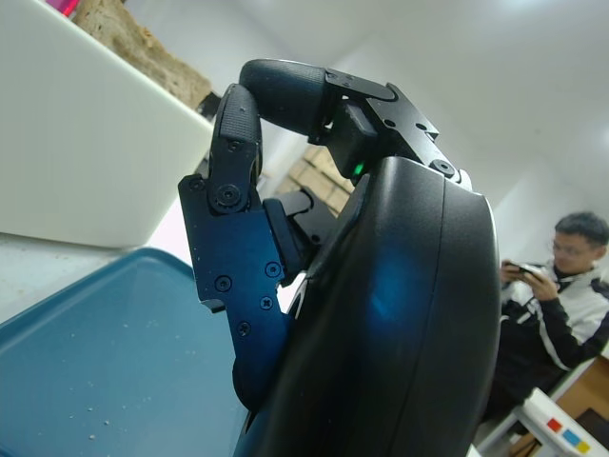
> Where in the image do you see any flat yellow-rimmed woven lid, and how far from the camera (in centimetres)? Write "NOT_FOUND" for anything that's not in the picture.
NOT_FOUND
> Depth to the tray seen at (87, 372), please. Write "NOT_FOUND" for anything that's not in the picture.
approximately 17.2cm
